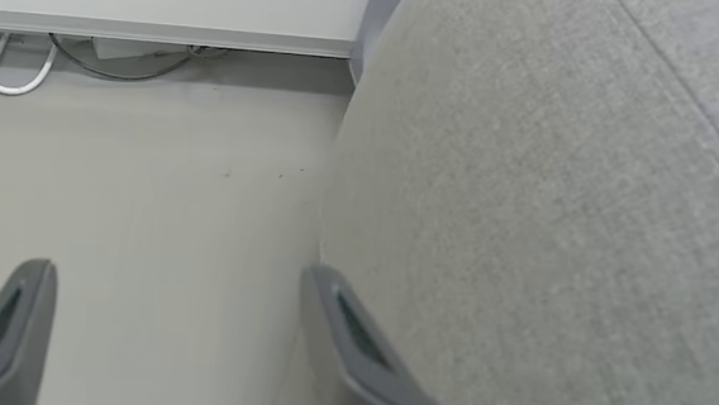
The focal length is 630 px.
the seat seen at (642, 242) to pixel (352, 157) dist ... 212 mm
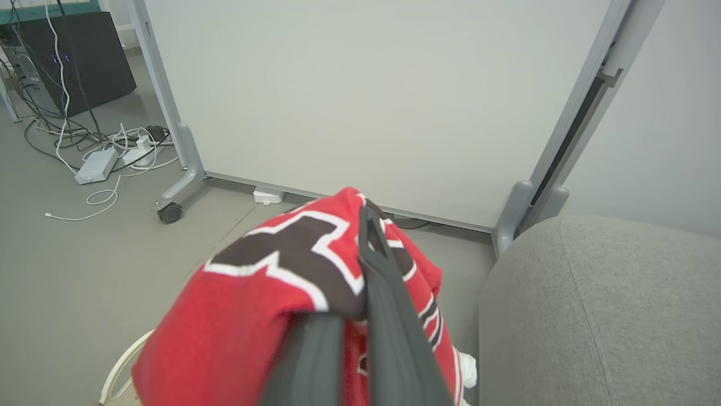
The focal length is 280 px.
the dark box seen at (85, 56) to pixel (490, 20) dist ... 1885 mm
